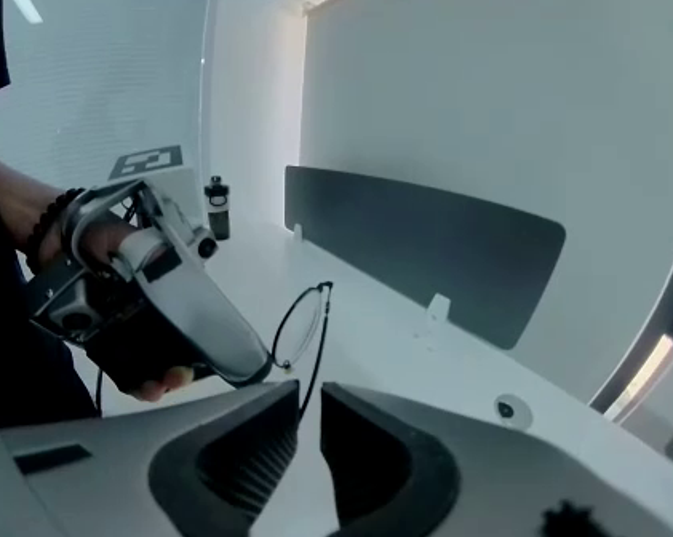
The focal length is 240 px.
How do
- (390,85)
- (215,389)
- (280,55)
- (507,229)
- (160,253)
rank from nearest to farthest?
(160,253) → (215,389) → (507,229) → (390,85) → (280,55)

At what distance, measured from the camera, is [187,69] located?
602 mm

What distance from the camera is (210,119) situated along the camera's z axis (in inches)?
27.75

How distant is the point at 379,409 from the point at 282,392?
0.040 meters

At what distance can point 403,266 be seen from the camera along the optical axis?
0.512 metres

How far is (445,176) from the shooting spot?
0.508 metres

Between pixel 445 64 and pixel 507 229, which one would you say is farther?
pixel 445 64

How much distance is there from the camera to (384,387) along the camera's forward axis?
0.325m

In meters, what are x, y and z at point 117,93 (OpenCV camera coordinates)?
(-0.726, -0.593, 0.505)

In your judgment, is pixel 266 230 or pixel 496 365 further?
pixel 266 230

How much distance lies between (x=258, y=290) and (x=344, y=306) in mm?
188

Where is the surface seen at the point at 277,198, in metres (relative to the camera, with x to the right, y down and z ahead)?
(-0.246, -0.293, 0.968)

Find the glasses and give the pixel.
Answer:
(299, 318)

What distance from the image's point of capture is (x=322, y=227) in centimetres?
69.7

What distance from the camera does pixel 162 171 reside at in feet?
0.392

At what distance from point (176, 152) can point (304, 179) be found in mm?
590

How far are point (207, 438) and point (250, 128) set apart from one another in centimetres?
98.3

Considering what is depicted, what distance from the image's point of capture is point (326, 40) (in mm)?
645
